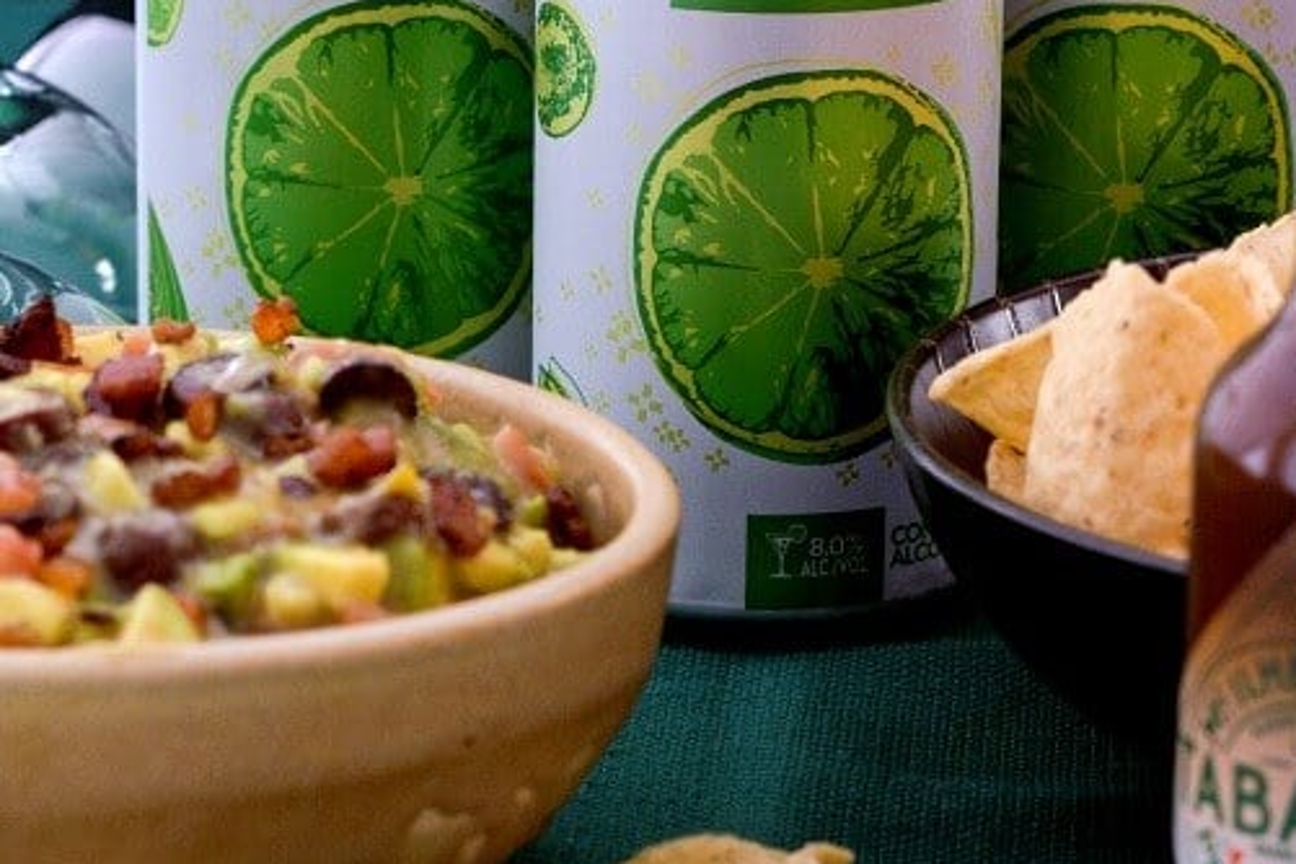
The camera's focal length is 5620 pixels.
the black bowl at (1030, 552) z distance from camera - 0.75 m
